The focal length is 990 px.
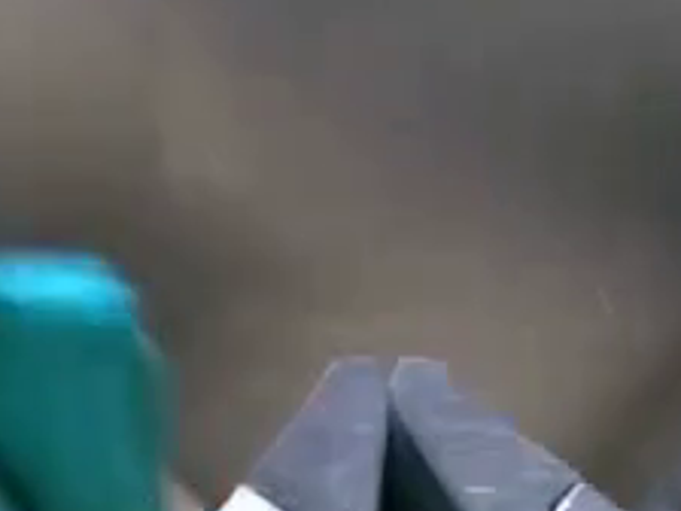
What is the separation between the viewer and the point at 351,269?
223 mm

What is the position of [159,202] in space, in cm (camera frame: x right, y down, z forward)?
(-3.9, -1.2, 21.2)

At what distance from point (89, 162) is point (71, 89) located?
0.016 m

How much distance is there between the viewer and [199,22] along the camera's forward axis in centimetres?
21.1

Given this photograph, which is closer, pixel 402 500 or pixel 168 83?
pixel 402 500

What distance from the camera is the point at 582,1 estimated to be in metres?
0.229

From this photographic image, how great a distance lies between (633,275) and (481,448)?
0.545 feet

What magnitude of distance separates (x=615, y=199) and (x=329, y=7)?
0.080 meters

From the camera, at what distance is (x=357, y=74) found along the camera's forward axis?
0.219 m

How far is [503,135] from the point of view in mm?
228

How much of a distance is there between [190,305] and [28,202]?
4.1 centimetres

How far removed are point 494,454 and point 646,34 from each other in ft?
0.578

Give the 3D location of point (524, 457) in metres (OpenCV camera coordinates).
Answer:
(0.015, 0.016, 0.081)

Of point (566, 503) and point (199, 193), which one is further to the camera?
point (199, 193)

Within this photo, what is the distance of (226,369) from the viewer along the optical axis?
219 millimetres

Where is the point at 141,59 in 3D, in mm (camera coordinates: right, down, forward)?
(-43, -42, 208)

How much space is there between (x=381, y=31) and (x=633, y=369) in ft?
0.327

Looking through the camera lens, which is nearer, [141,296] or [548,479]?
[548,479]

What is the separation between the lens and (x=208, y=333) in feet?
0.712

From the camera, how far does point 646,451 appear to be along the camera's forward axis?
0.238m

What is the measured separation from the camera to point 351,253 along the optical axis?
0.730 feet
